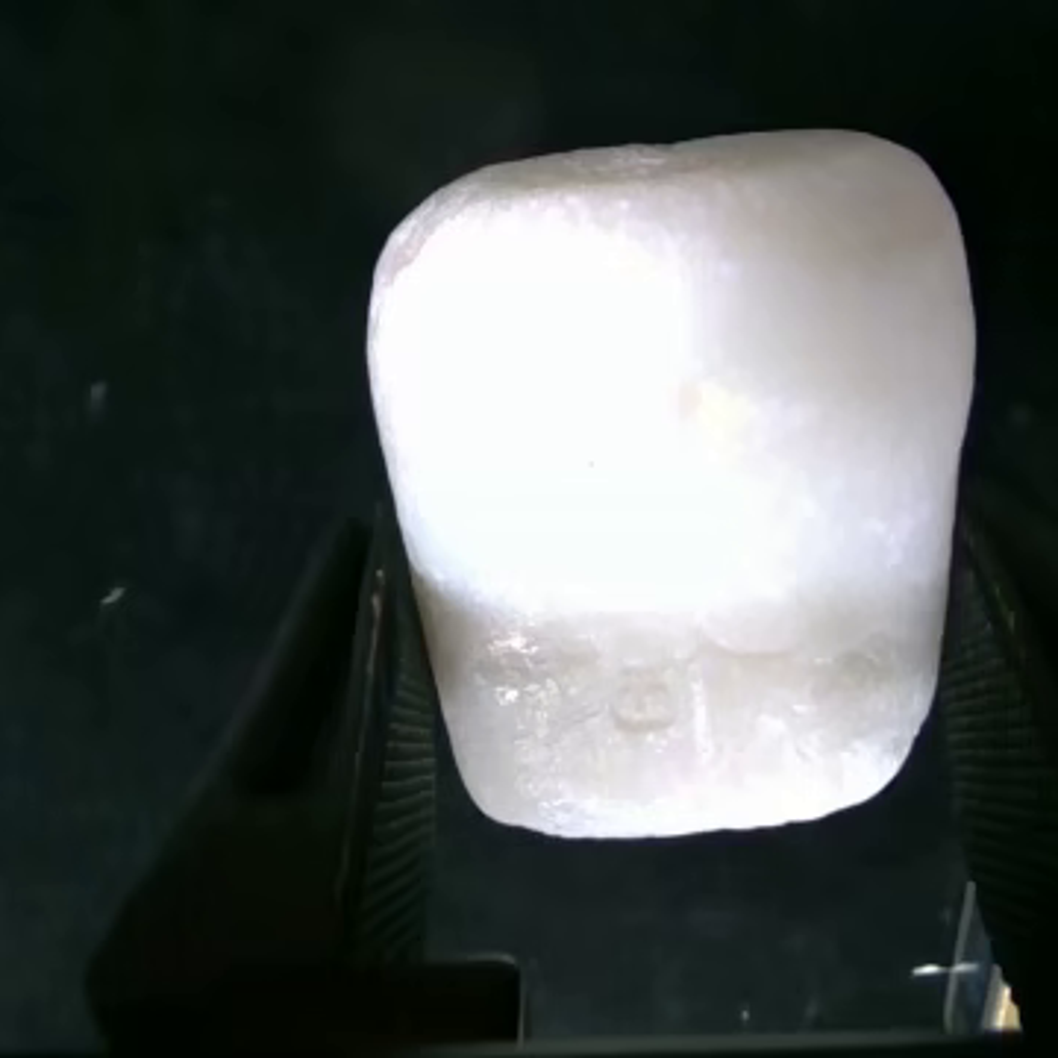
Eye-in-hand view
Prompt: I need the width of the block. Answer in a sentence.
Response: The block is approximately 0.062m in width.

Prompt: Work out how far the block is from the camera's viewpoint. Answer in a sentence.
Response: Seen from the camera, the block lies at a depth of 0.099m.

